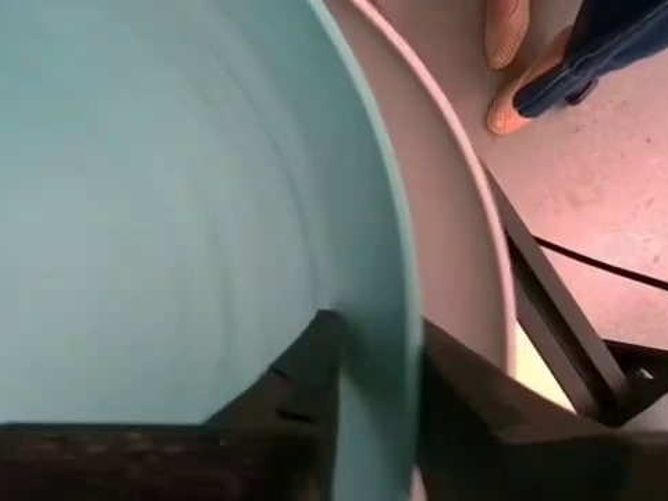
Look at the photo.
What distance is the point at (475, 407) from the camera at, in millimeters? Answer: Seen from the camera, the point at (475, 407) lies at a depth of 62 mm.
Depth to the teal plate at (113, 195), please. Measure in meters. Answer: The distance from the camera to the teal plate at (113, 195) is 0.119 m.
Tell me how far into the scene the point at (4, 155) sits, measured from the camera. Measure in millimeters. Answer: The point at (4, 155) sits 119 mm from the camera.
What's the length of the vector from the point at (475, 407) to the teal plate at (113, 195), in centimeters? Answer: The real-world distance between the point at (475, 407) and the teal plate at (113, 195) is approximately 10.4 cm.
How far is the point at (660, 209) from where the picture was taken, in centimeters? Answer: From the lens, the point at (660, 209) is about 89.7 cm away.
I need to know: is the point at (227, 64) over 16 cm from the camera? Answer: no
